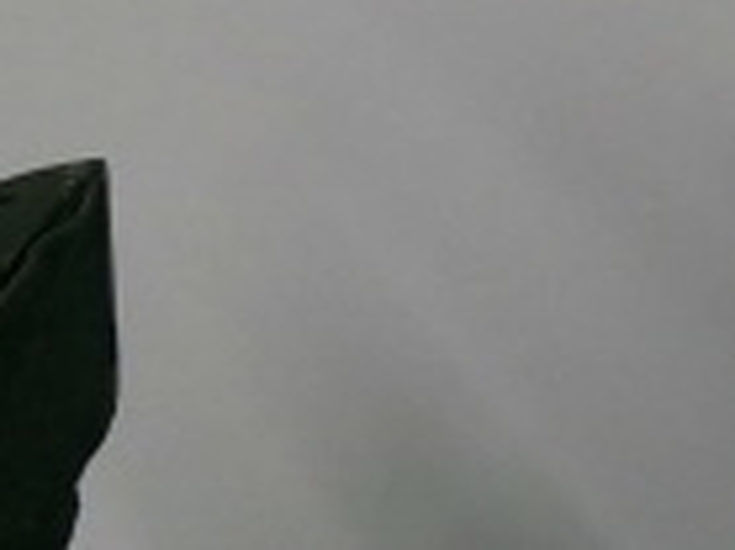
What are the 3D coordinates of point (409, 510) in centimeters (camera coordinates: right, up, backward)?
(0.6, -3.1, -15.7)

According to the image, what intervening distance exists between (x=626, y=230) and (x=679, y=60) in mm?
34

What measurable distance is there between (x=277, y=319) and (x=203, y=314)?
11 mm

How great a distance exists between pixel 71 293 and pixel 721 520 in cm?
9.7

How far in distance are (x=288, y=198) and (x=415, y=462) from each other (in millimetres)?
48

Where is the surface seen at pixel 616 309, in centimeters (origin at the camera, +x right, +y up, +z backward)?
(3.6, -0.5, -16.7)

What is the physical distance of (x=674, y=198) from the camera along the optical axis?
17.4 cm

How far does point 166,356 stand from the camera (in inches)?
6.81

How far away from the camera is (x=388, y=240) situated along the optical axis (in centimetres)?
17.7

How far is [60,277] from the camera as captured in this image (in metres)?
0.085

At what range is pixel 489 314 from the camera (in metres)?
0.169

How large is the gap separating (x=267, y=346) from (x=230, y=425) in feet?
0.042

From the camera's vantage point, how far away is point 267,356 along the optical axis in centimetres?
17.1

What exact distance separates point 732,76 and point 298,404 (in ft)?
0.286

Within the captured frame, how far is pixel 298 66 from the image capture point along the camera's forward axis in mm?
196

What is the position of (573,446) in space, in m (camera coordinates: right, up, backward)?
(0.028, -0.023, -0.158)

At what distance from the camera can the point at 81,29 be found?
20.8 cm

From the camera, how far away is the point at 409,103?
0.621ft
